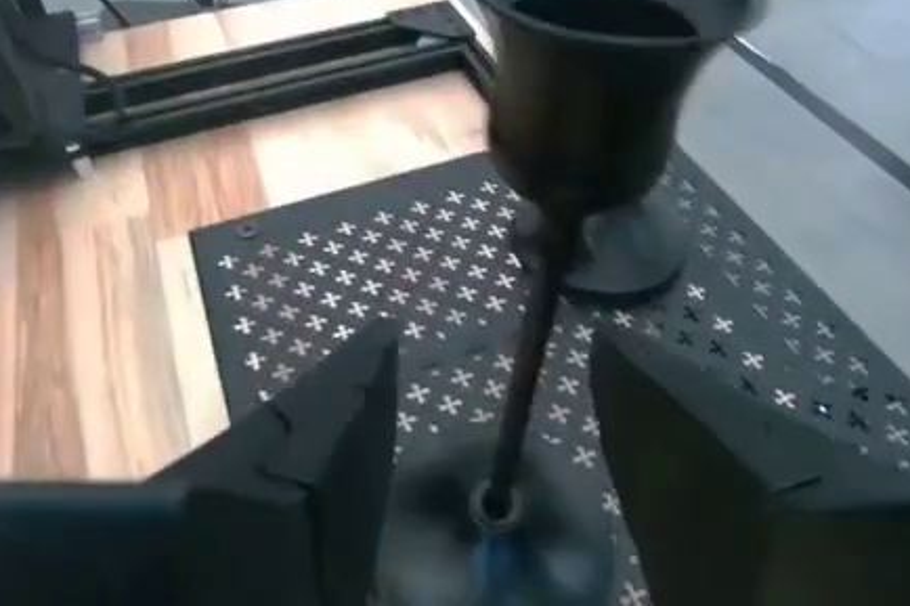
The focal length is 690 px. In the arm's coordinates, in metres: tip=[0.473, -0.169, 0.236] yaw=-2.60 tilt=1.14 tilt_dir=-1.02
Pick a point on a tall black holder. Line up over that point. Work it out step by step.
Tall black holder: at (470, 550)
Where the gripper would land: (473, 585)
Error right in the image ≈ -0.001 m
Error up in the image ≈ 0.010 m
Image right, in the arm's axes = (cos(yaw), sin(yaw)) = (cos(-2.60), sin(-2.60)) = (-0.857, -0.516)
Image up, in the arm's axes = (-sin(yaw), cos(yaw)) = (0.516, -0.857)
Move = error right · image right + error up · image up = -0.001 · (-0.857, -0.516) + 0.010 · (0.516, -0.857) = (0.006, -0.008) m
New position = tip + move = (0.473, -0.169) + (0.006, -0.008) = (0.479, -0.177) m
Distance to move = √(0.006² + (-0.008)²) = 0.010 m
Lined up before the move (within 0.02 m)? 0.010 < 0.02, so yes
